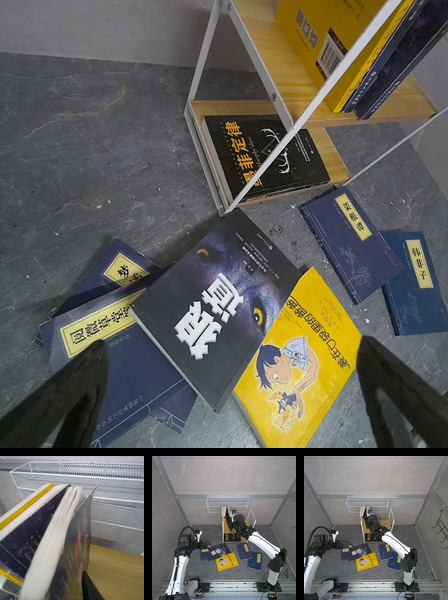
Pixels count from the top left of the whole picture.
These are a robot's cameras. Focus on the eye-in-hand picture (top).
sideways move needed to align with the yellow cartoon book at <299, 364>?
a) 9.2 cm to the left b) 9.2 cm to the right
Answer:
b) 9.2 cm to the right
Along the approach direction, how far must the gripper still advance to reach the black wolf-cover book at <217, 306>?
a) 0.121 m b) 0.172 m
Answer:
b) 0.172 m
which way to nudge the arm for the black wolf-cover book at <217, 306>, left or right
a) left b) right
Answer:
a) left
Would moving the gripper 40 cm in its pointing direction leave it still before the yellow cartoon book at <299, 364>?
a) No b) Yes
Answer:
a) No
